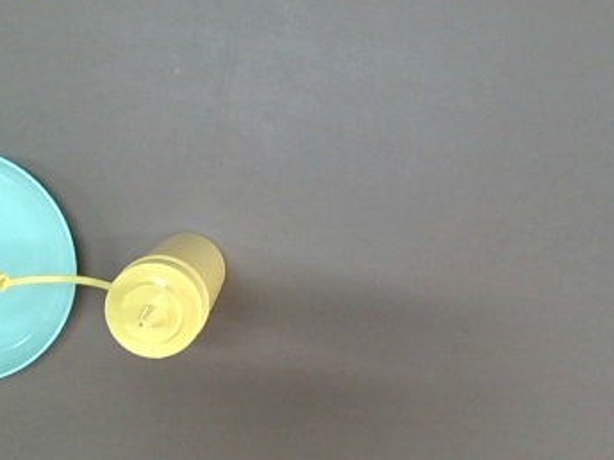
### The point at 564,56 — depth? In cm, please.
58.4 cm

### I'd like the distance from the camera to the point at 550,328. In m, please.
0.605 m

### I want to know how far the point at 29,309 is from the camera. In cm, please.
57.6 cm

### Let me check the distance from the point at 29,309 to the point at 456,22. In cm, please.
43.0 cm

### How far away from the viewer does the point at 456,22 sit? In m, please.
0.577 m

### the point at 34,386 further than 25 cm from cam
yes

